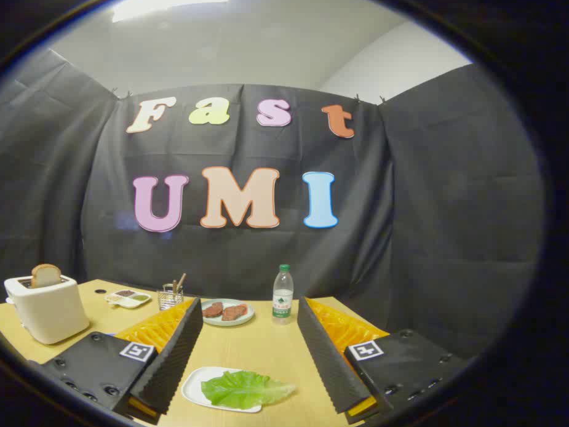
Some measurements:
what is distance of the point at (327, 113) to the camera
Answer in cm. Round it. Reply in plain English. 111 cm, roughly.
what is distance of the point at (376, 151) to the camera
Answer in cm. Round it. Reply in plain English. 108 cm, roughly.
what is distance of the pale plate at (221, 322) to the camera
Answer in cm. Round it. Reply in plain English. 51 cm, roughly.
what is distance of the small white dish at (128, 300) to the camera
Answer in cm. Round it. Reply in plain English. 54 cm, roughly.
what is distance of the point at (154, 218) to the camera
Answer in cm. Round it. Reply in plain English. 85 cm, roughly.
